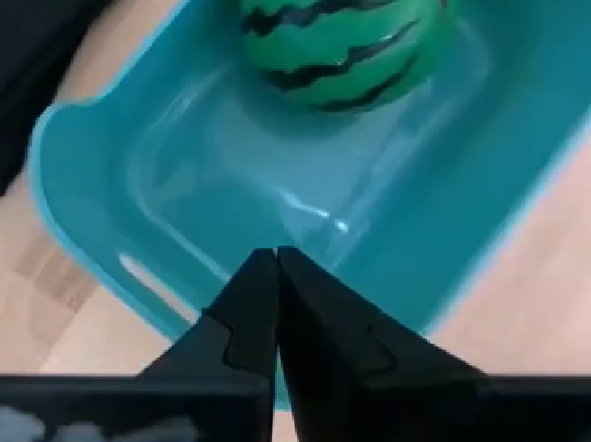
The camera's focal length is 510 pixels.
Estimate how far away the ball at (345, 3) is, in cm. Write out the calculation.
True span ≈ 5.6 cm
Opposite edges: (240, 3), (457, 3)
Apparent span = 457 − 240 = 217 px
Depth = focal length × true span / apparent span = 510 × 5.6 / 217 = 13.2 cm
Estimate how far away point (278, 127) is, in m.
0.178
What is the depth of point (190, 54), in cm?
16.7
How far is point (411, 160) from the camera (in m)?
0.179
